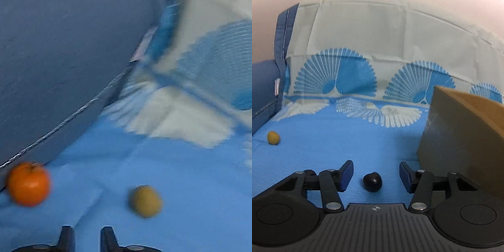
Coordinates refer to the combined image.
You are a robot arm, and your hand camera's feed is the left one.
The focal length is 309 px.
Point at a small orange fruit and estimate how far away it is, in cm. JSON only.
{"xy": [29, 189], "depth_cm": 25.2}
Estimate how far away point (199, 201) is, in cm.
31.4
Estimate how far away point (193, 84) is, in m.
0.432
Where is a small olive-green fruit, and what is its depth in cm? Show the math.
Position in the image: (144, 200)
Endpoints: (135, 188), (154, 215)
Size in the image = √((154 - 135)² + (215 - 188)²) = 33 px
Real size ≈ 3.1 cm
Distance from the camera = focal length · real size / size in the image = 309 · 3.1 / 33 = 29.0 cm
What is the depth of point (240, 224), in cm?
30.5
